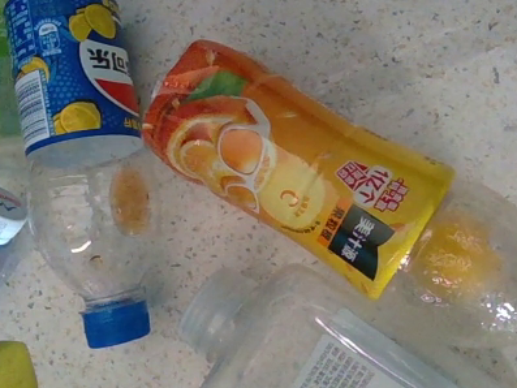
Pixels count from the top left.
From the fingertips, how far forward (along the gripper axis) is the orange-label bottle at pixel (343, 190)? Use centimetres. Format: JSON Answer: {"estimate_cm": 10.1}
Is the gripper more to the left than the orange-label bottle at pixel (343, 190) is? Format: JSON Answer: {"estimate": true}
